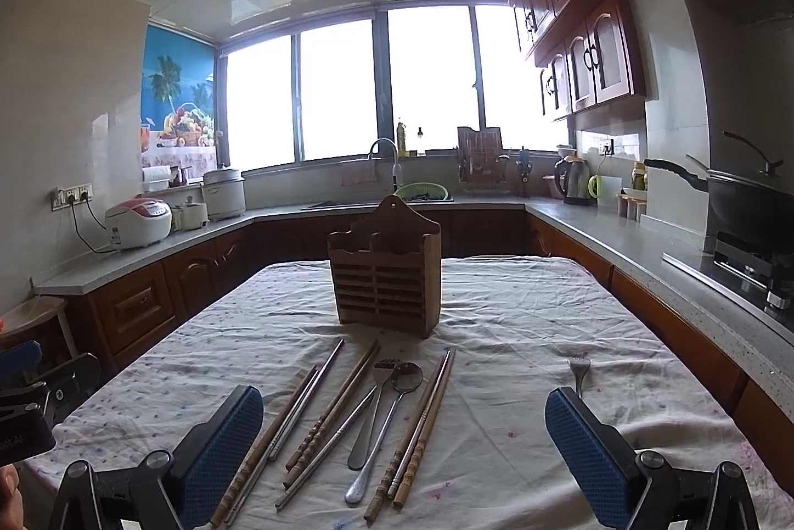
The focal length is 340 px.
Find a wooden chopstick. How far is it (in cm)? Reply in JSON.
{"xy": [375, 503], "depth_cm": 20.8}
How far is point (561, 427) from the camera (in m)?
0.094
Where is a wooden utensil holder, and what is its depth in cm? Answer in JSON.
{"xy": [384, 263], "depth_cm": 44.4}
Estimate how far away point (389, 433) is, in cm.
28.8
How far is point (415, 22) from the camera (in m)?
1.874
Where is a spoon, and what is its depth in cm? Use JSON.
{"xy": [406, 379], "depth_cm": 35.4}
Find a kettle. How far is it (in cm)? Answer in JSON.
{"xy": [570, 171], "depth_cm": 147.1}
